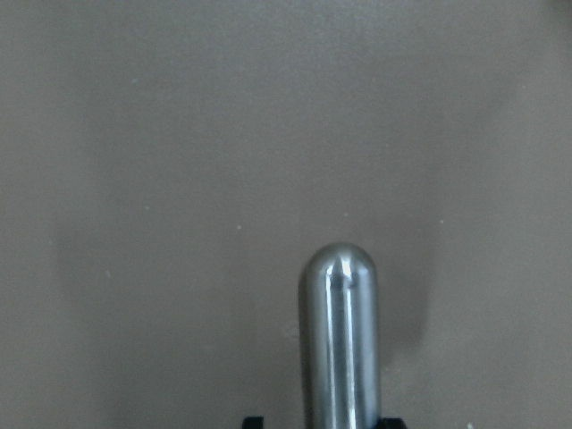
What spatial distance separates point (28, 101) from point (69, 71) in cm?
1.8

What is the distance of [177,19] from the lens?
143 millimetres

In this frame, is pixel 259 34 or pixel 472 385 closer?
pixel 259 34

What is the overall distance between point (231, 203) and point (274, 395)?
7.7 centimetres

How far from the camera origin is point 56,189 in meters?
0.149

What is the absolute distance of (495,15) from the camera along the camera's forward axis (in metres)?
0.146

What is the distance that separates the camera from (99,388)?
0.159 meters

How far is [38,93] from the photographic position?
0.144 m

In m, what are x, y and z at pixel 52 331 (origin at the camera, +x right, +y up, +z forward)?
(-0.089, -0.045, 0.156)

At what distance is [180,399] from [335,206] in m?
0.096

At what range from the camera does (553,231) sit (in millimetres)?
157

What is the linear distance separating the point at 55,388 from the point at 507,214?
0.606 ft

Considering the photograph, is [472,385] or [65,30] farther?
[472,385]

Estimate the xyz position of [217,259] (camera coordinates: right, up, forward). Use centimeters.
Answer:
(-2.6, -1.7, 15.4)

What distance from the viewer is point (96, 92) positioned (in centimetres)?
14.5

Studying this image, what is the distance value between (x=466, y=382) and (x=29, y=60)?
7.97 inches

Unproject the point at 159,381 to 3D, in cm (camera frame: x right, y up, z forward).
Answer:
(-4.9, -6.5, 16.0)

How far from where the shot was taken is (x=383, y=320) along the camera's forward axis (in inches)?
6.28

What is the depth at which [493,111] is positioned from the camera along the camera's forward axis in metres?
0.150

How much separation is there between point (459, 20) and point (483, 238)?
8.0 cm
